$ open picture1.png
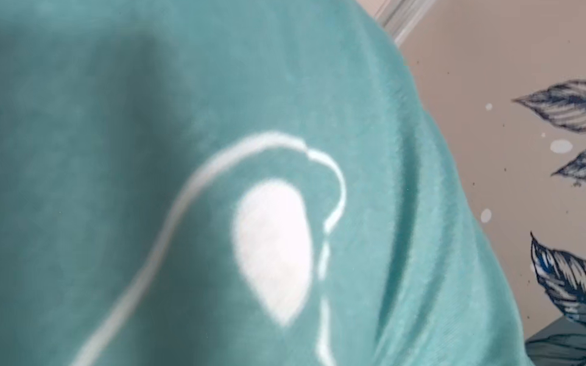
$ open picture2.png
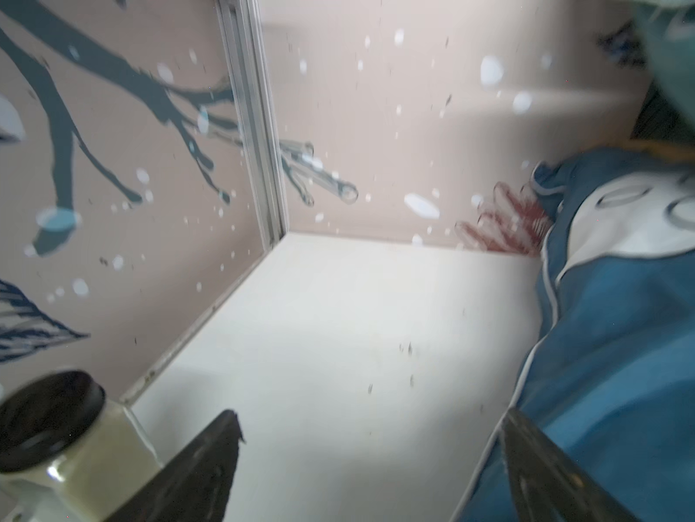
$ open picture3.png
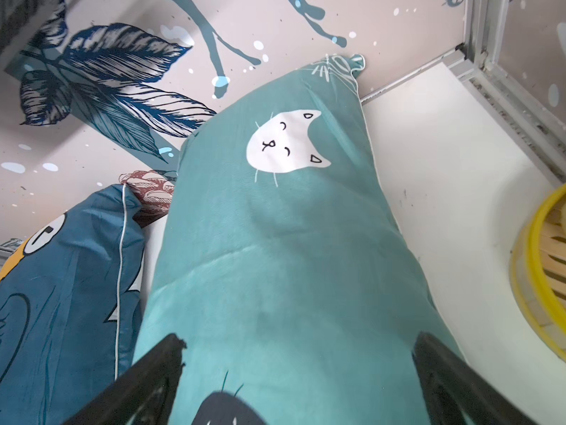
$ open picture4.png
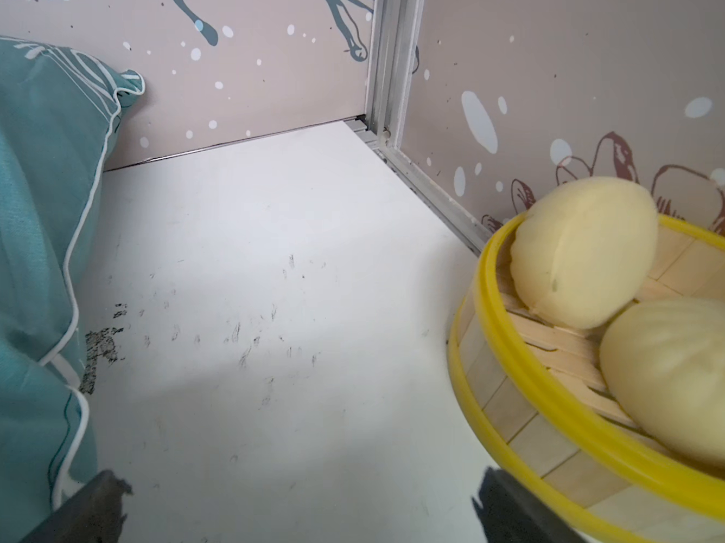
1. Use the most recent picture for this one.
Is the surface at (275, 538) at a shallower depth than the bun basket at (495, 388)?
Yep.
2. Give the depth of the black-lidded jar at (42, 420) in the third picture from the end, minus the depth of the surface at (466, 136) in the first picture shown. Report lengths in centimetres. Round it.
-40cm.
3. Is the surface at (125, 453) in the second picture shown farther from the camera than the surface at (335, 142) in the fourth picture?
Nope.
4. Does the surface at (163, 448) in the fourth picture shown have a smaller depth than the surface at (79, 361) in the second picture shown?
Yep.
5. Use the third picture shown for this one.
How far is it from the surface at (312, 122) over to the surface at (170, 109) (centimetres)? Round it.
32cm.
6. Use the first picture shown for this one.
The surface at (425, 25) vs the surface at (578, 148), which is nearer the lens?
The surface at (578, 148).
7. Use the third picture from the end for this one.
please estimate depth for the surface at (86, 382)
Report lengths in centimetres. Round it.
17cm.
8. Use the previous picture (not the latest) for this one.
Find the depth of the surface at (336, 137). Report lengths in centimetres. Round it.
24cm.
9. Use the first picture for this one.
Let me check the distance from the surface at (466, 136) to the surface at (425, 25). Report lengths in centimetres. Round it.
17cm.
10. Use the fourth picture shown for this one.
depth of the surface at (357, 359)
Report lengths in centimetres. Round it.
24cm.
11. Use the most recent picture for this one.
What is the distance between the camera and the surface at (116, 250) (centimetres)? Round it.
27cm.
